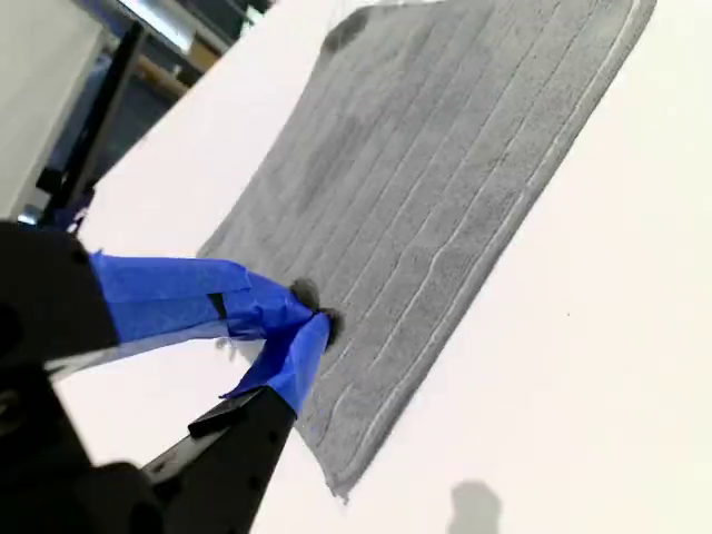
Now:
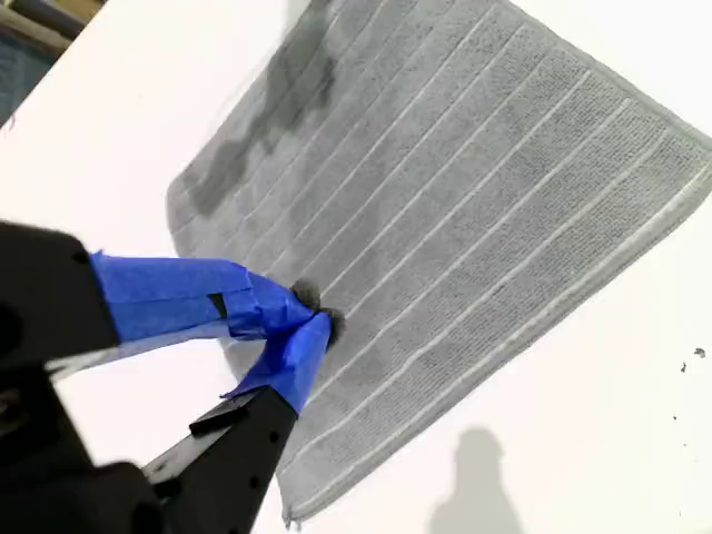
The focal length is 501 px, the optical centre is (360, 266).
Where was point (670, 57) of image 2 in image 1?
out of view
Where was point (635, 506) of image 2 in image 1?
[681, 487]
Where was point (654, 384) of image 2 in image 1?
out of view
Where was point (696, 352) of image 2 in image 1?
out of view
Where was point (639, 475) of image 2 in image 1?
[688, 447]
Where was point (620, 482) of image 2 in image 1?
[663, 455]
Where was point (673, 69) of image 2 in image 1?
out of view
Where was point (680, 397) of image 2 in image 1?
out of view
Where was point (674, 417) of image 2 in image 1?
out of view
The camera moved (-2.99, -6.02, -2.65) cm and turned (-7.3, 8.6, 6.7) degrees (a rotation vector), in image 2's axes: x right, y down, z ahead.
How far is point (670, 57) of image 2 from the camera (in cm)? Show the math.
Same point in image 1: out of view, so can't triangulate
Depth ≈ 21.9 cm
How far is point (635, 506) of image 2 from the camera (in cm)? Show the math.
Same point in image 1: (681, 487)
Lens distortion: small
With the camera's turn undone = (681, 487) rotated by (7.3, -8.6, -6.7) degrees = (590, 371)
Disparity in y = 371 - 506 = -135 px
Pixels from centre = 371 - 266 = 105 px
Depth = (focal length × move down - pixels from centre × move ahead) / disparity = (501 × (-6.02) - 105 × (-2.65)) / (-135) = (-3016.02 - (-278.25)) / (-135) = -2737.77 / (-135) = 20.3 cm
